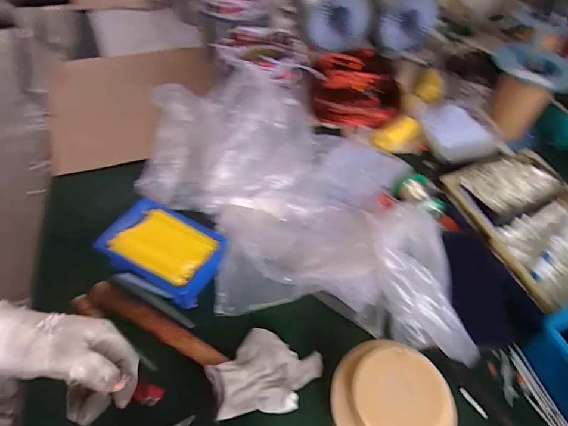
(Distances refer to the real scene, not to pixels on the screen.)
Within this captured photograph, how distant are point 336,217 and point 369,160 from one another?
0.456 ft

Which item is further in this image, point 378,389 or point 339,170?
point 339,170

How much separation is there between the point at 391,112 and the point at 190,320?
545mm

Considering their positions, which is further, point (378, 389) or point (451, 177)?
point (451, 177)

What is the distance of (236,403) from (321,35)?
2.993 feet

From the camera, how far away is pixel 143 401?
43.6cm

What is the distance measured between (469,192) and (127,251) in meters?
0.511

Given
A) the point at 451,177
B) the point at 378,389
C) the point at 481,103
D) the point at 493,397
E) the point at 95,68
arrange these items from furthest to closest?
the point at 95,68 > the point at 481,103 > the point at 451,177 > the point at 493,397 > the point at 378,389

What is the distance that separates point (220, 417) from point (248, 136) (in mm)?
343

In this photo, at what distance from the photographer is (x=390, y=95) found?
0.809 metres

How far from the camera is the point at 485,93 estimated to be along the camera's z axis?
0.796 meters

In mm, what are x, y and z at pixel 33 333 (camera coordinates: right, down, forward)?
(-198, 96, 312)

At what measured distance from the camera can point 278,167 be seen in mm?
542

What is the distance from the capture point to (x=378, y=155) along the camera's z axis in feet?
2.185

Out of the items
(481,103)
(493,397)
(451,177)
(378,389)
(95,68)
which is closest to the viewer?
(378,389)

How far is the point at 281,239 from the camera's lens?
1.789ft

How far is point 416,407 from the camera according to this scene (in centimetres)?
32.2

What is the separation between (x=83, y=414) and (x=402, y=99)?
79.6 cm

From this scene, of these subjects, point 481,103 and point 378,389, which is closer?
point 378,389

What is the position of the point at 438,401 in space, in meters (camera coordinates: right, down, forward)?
(0.134, 0.164, 0.322)

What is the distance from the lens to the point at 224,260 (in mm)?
533

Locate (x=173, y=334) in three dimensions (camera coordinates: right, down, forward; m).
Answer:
(-0.136, 0.150, 0.477)

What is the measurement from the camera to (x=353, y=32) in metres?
0.989
